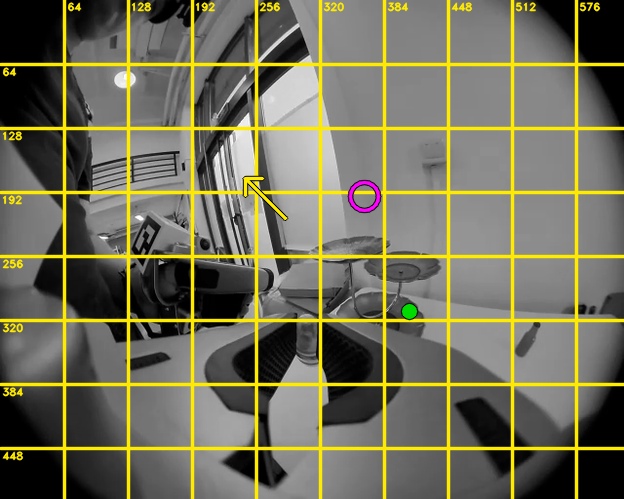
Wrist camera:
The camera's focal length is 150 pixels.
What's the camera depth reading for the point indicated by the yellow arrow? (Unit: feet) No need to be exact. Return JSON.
{"result_ft": 6}
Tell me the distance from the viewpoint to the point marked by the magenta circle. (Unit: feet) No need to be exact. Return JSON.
{"result_ft": 2}
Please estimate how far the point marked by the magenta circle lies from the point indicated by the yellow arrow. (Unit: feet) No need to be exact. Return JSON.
{"result_ft": 5}
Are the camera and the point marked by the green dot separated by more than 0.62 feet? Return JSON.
{"result": true}
